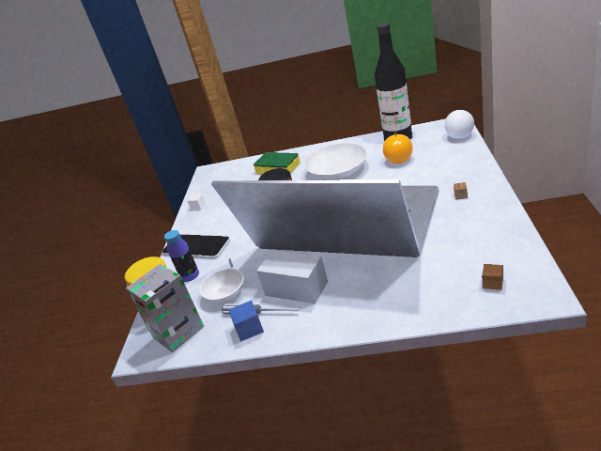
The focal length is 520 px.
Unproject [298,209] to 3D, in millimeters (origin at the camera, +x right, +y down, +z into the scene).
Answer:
(-4, -29, 959)

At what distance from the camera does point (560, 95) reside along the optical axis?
2.261m

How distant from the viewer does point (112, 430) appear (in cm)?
200.7

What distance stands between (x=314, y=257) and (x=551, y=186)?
1983mm

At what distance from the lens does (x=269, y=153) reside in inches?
56.63

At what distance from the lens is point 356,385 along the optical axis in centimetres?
192.2

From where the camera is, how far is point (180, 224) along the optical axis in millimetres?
1295

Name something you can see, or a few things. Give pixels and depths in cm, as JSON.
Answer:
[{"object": "block", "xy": [246, 320], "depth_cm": 89.3}, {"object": "sponge", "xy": [276, 162], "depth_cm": 138.5}, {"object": "box", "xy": [293, 276], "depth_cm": 92.8}, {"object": "cube", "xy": [460, 191], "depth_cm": 110.1}]

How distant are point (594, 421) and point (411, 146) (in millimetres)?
1084

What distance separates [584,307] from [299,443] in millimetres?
1186

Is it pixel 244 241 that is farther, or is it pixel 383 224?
pixel 244 241

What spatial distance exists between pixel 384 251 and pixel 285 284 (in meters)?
0.204

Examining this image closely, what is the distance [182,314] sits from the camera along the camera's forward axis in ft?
3.024

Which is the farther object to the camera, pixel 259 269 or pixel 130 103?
pixel 130 103

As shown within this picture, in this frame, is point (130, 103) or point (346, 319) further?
point (130, 103)

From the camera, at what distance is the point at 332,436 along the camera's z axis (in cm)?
177.4

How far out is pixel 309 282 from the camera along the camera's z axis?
0.920m

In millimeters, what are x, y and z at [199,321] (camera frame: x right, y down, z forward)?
(-185, 177, 955)
